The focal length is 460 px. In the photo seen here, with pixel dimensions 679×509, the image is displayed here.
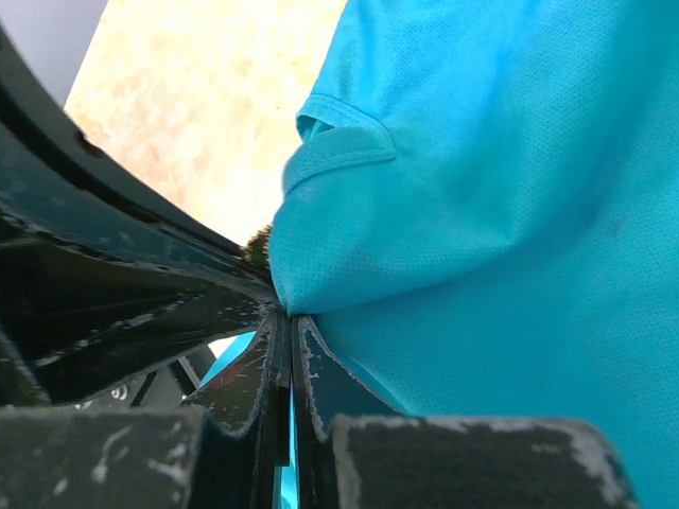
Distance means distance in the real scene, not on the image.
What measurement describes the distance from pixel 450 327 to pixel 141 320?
12.1 centimetres

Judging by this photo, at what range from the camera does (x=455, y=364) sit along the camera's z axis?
0.625ft

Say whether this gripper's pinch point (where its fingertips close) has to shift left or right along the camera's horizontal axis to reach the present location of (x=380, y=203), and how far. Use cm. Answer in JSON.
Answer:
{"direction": "right", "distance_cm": 3.0}

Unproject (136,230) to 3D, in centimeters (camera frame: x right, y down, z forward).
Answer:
(-5.1, -0.6, 11.2)

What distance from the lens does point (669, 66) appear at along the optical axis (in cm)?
18.4

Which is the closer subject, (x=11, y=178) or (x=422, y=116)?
(x=11, y=178)

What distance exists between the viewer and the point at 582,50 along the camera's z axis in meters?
0.183

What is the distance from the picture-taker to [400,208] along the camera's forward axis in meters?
0.166

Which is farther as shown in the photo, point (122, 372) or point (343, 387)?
point (122, 372)

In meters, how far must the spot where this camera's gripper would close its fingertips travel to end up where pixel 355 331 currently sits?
0.031

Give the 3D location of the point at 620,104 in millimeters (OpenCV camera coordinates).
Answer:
(108, -58, 185)

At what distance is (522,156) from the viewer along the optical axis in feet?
0.626

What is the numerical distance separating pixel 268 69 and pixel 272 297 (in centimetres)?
22.4

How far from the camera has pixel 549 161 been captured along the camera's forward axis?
187mm

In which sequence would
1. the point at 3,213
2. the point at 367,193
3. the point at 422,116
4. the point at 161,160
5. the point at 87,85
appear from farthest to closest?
the point at 87,85 > the point at 161,160 > the point at 422,116 > the point at 367,193 > the point at 3,213

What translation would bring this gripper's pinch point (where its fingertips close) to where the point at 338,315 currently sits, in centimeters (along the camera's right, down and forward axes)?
(1.6, 0.0, 1.5)

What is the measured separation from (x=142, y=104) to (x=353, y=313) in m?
0.339

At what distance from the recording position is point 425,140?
212 millimetres

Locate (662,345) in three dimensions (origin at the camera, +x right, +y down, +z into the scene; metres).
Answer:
(0.119, 0.034, 0.178)

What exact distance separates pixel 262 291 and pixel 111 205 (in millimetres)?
51

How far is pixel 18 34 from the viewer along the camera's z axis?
1.586ft

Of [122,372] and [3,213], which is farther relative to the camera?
[122,372]

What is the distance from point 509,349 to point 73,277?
16.5 cm

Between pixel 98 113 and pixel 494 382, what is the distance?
1.476ft

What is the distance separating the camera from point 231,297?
13.8 cm

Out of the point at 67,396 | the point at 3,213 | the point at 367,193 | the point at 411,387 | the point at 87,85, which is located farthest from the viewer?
the point at 87,85

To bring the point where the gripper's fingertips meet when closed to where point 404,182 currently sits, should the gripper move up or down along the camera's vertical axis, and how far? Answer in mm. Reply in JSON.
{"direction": "up", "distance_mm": 48}
